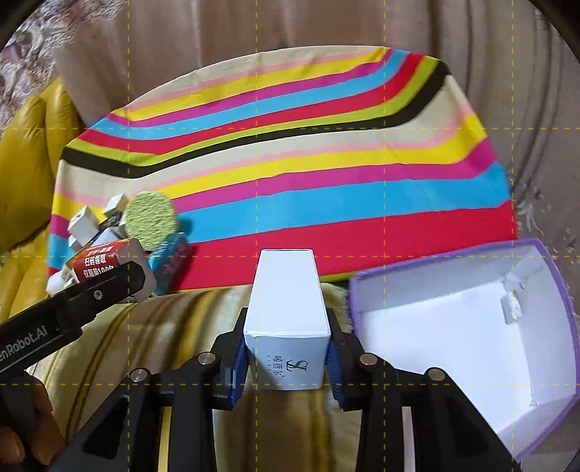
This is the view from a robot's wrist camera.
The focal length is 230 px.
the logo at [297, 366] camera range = 0.09 meters
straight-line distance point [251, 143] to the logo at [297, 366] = 0.41 meters
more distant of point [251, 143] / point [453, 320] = point [251, 143]
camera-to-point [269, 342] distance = 0.09 meters
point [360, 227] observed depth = 0.25 meters
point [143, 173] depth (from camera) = 0.44 meters
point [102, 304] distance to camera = 0.09 meters
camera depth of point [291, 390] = 0.11 meters
